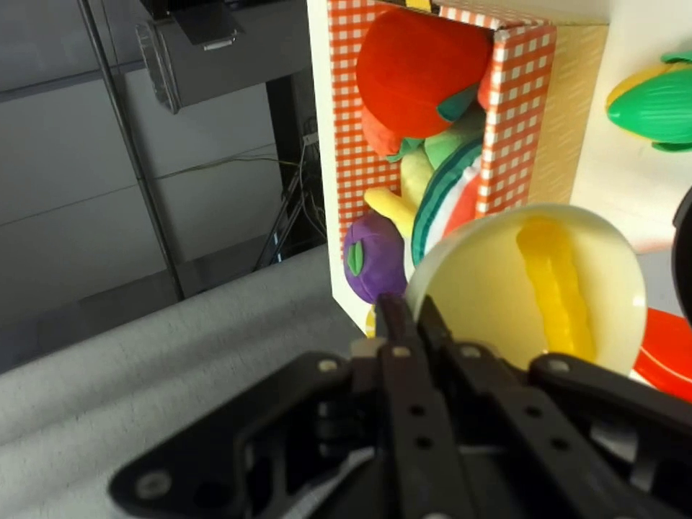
<question>Need the farther of the white bowl at (481, 288) and the point at (208, 172) from the camera.</question>
<answer>the point at (208, 172)</answer>
<question>Is the separation between the yellow strip at (557, 295) and the camera under 0.31 m? True or false?</question>
<answer>true</answer>
<question>Which is closer to where the photo was taken from, the point at (44, 398) or the point at (281, 211)?</question>
<answer>the point at (44, 398)</answer>
<question>How far away from the viewer does the point at (244, 349) sit? Give it in m.</question>
<answer>1.72 m</answer>
<question>Quick one: depth of the point at (609, 492)? Give it in m.</question>
<answer>0.08 m</answer>
<question>What's the depth of the point at (492, 476) in this frame? Give it in m.</question>
<answer>0.09 m</answer>
